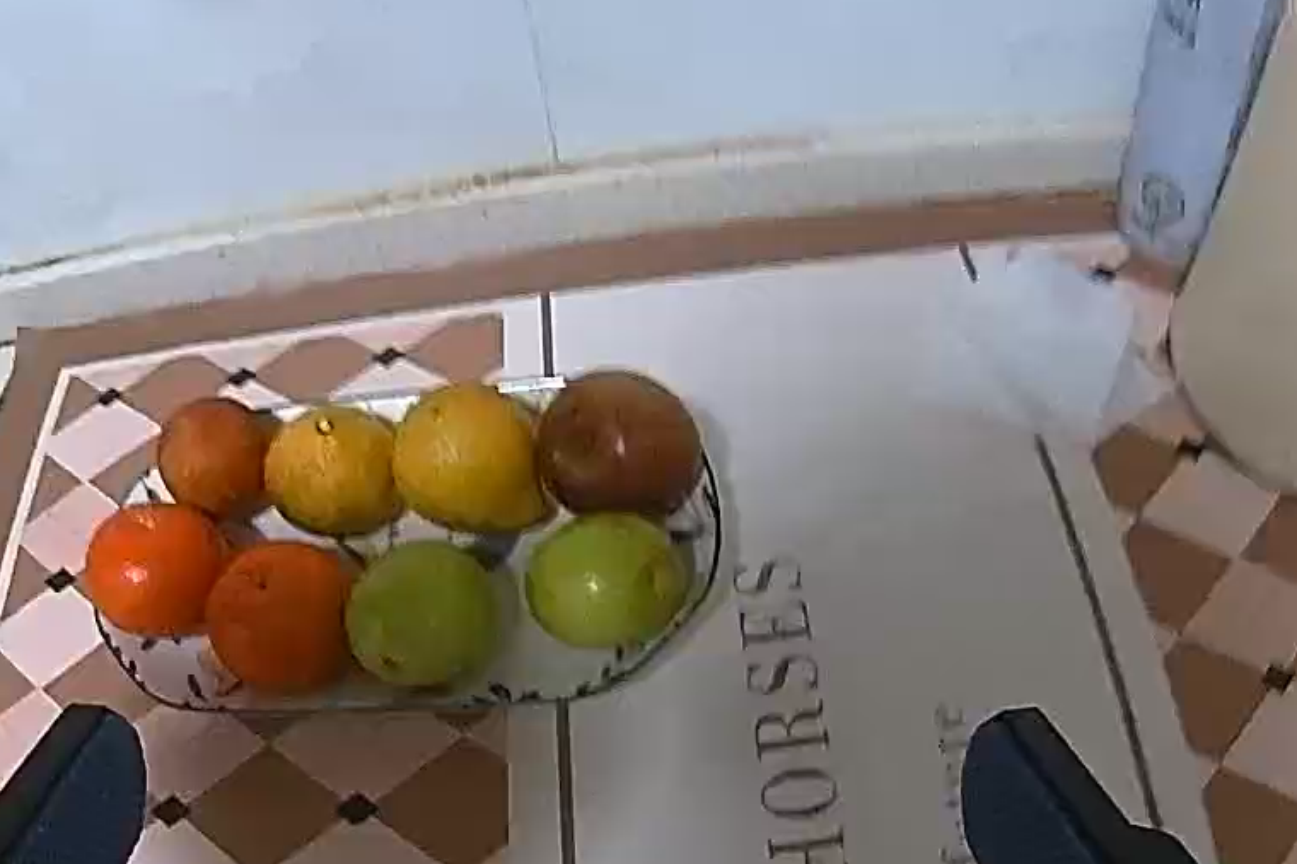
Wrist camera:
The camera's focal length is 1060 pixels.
1. I'd like the distance from the camera to the green fruit at (608, 583). Round it.
approx. 38 cm
2. I'd like to know the width of the green fruit at (608, 583). Round it.
approx. 6 cm
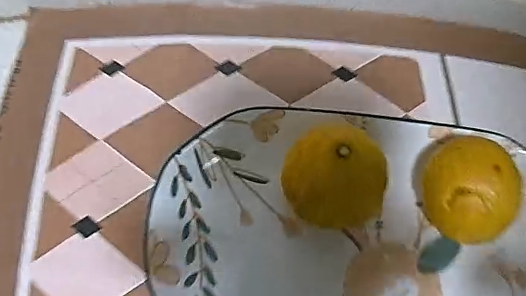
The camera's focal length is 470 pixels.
3. I'd like the distance from the camera to the yellow fruit at (336, 174). Round it.
approx. 23 cm
4. I'd like to know the width of the yellow fruit at (336, 174). Round it.
approx. 6 cm
